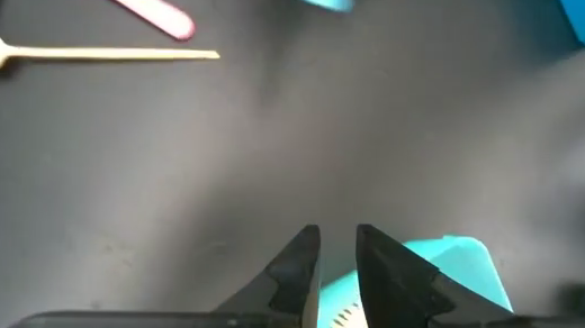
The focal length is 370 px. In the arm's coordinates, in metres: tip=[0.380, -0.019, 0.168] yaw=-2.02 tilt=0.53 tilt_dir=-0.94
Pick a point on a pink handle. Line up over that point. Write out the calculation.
Pink handle: at (132, 2)
Where the gripper would land: (255, 227)
Error right in the picture ≈ -0.092 m
Error up in the picture ≈ 0.161 m
Picture right, in the arm's axes = (cos(yaw), sin(yaw)) = (cos(-2.02), sin(-2.02)) = (-0.434, -0.901)
Picture up, in the arm's axes = (-sin(yaw), cos(yaw)) = (0.901, -0.434)
Move = error right × picture right + error up × picture up = -0.092 × (-0.434, -0.901) + 0.161 × (0.901, -0.434) = (0.185, 0.013) m
Target = tip + move = (0.380, -0.019) + (0.185, 0.013) = (0.565, -0.006) m
Distance to move = √(0.185² + 0.013²) = 0.185 m
Lined up to begin with (within 0.02 m)? 0.185 ≥ 0.02, so no
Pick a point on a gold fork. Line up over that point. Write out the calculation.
Gold fork: at (75, 51)
Where the gripper would land: (255, 227)
Error right in the picture ≈ -0.128 m
Error up in the picture ≈ 0.124 m
Picture right, in the arm's axes = (cos(yaw), sin(yaw)) = (cos(-2.02), sin(-2.02)) = (-0.434, -0.901)
Picture up, in the arm's axes = (-sin(yaw), cos(yaw)) = (0.901, -0.434)
Move = error right × picture right + error up × picture up = -0.128 × (-0.434, -0.901) + 0.124 × (0.901, -0.434) = (0.167, 0.062) m
Target = tip + move = (0.380, -0.019) + (0.167, 0.062) = (0.547, 0.043) m
Distance to move = √(0.167² + 0.062²) = 0.178 m
Lined up to begin with (within 0.02 m)? 0.178 ≥ 0.02, so no
